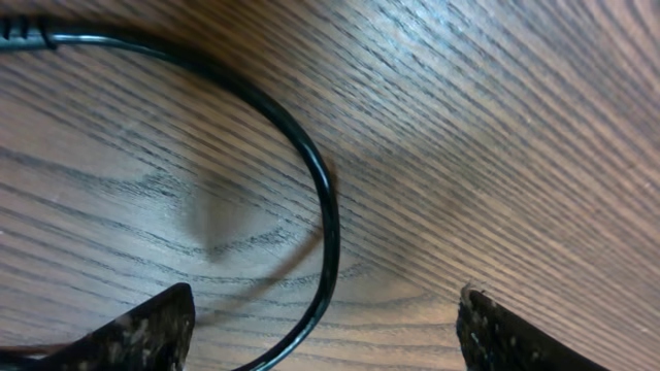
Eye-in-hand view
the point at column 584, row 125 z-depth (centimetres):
9.8
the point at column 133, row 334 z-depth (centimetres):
6.7
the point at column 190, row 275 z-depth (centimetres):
10.8
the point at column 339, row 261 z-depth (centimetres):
11.2
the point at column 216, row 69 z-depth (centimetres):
8.0
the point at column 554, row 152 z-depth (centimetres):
10.1
